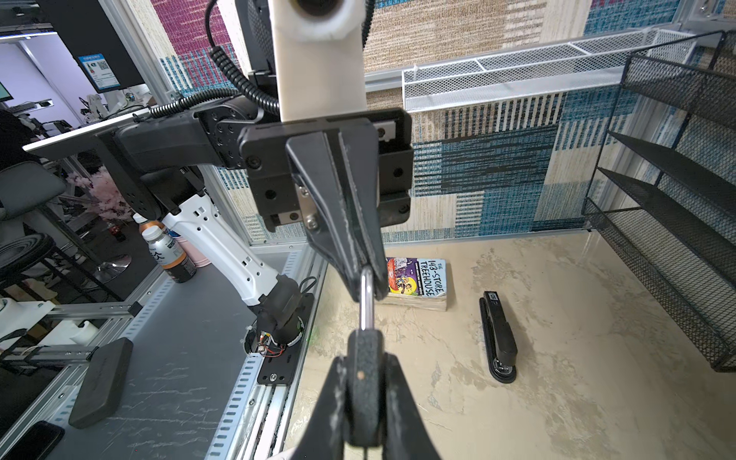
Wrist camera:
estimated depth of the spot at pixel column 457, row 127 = 0.60 m
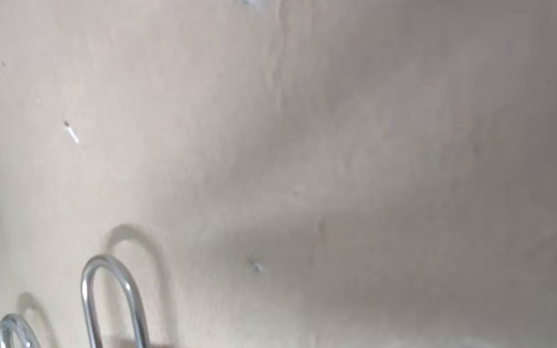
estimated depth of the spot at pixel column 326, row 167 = 0.09 m
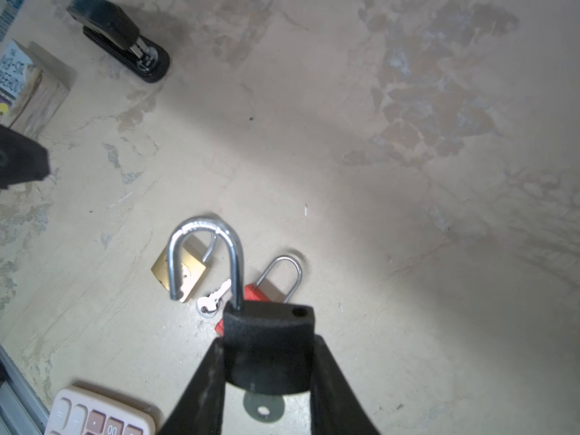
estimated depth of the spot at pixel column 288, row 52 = 0.25 m
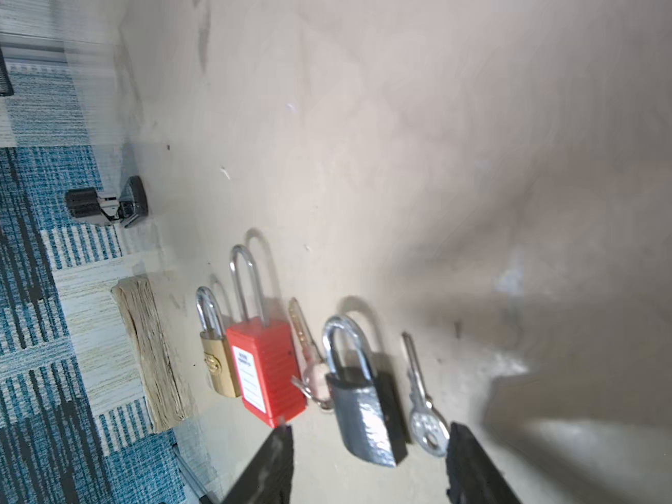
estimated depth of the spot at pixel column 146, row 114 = 0.31 m
